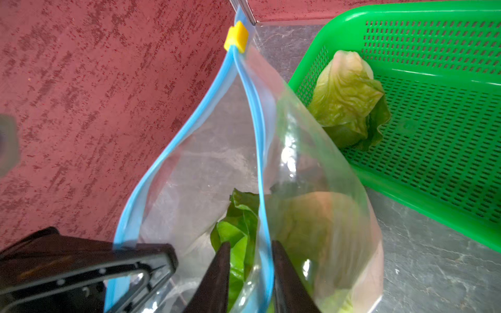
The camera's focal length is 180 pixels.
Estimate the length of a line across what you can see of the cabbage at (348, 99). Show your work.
Real size ≈ 15.8 cm
Edge pixels: (324, 69), (380, 140)
Apparent size = √((380 − 324)² + (140 − 69)²) = 90 px
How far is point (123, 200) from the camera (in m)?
0.515
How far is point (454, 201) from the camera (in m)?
0.244
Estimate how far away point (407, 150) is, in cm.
28.7
